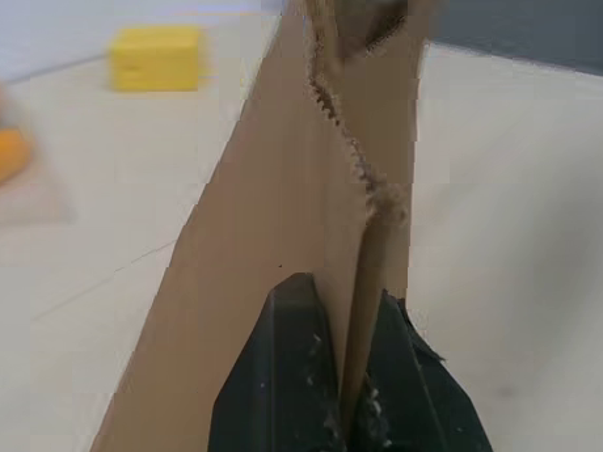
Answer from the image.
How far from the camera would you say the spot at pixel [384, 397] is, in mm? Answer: About 61 millimeters.
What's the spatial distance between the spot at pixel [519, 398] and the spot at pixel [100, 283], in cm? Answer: About 24.0 centimeters.
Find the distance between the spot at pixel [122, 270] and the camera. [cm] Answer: About 31.9 centimeters.
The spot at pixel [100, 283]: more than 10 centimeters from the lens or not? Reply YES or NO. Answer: YES.
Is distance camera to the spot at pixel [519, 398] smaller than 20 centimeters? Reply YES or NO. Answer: NO.
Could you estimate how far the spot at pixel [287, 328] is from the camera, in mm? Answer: About 69 millimeters.
